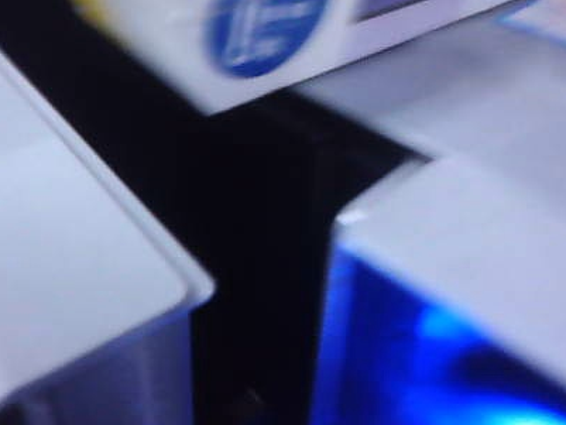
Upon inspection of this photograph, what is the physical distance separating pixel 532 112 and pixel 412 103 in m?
0.02

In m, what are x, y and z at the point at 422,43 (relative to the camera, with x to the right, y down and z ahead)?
(0.034, -0.041, 0.157)

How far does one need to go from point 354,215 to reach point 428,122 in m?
0.03

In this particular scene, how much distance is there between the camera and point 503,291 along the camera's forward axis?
0.321 feet

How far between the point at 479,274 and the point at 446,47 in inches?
2.95

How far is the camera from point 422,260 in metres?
0.10

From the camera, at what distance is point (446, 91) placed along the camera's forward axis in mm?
140

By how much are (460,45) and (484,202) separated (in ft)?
0.19

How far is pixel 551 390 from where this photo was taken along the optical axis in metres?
0.09

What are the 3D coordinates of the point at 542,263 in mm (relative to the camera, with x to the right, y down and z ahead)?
(40, 8, 102)

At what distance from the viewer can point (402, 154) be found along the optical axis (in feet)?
0.41

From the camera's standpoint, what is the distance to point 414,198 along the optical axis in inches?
4.45

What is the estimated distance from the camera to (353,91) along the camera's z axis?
140 millimetres

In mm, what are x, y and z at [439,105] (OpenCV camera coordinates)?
(33, -22, 136)

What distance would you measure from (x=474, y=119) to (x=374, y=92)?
0.02 m

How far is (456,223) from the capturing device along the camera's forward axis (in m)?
0.11

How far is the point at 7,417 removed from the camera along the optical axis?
85mm
